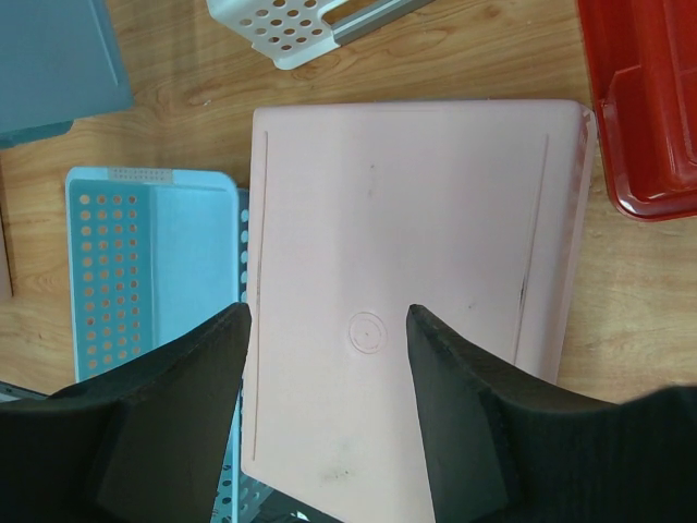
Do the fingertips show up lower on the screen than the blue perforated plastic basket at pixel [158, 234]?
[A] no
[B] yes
B
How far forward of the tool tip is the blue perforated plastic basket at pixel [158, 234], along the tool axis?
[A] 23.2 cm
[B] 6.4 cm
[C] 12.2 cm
A
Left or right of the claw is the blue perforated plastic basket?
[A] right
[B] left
B
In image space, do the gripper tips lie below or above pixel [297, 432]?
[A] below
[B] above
B
